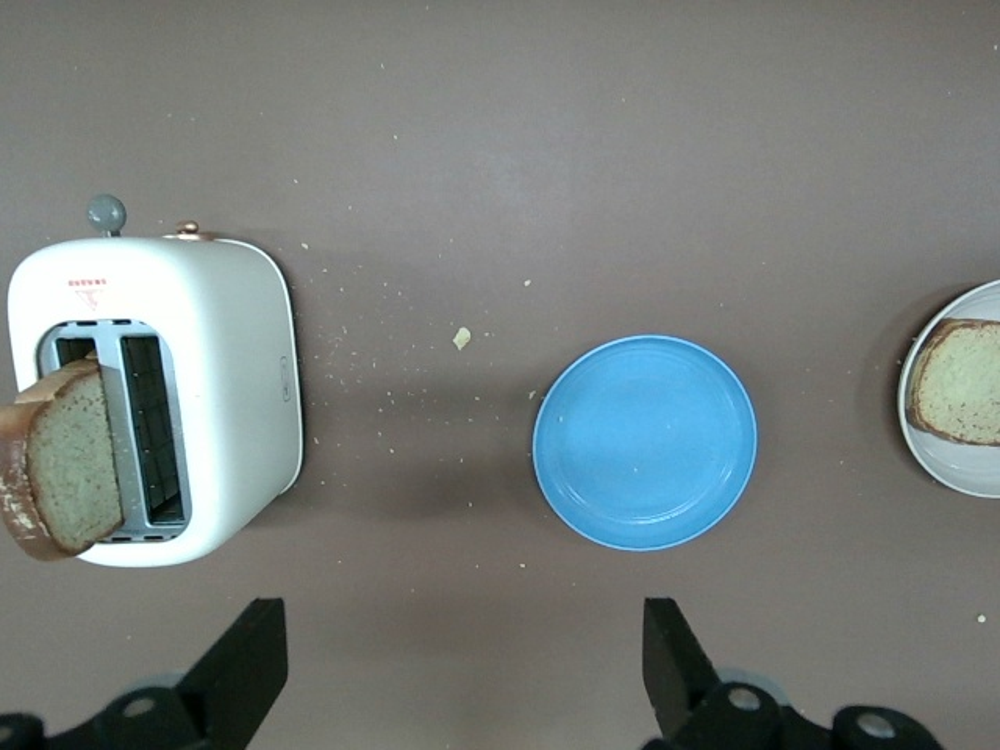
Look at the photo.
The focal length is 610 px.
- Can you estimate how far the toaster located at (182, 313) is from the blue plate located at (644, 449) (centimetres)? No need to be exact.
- 39 centimetres
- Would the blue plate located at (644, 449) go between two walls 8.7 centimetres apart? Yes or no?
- no
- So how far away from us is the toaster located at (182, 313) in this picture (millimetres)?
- 380 millimetres
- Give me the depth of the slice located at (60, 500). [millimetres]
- 347 millimetres
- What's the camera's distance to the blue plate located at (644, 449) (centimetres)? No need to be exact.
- 56 centimetres
